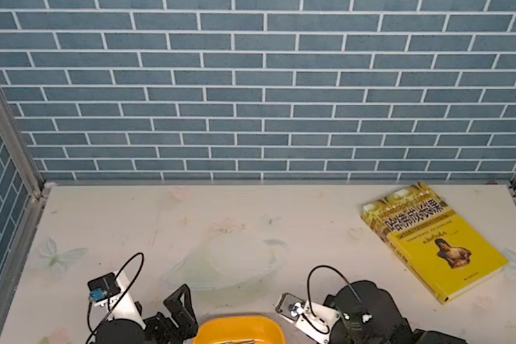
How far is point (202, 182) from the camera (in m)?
1.283
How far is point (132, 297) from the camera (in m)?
0.710
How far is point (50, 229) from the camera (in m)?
1.157
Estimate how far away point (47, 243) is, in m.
1.119
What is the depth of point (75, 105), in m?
1.104
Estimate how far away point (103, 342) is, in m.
0.597
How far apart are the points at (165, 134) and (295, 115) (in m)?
0.301
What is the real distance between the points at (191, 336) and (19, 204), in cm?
69.9
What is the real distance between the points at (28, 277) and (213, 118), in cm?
51.6
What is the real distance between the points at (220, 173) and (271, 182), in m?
0.129
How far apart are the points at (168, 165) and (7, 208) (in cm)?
37.5
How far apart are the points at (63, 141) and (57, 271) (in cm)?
30.9
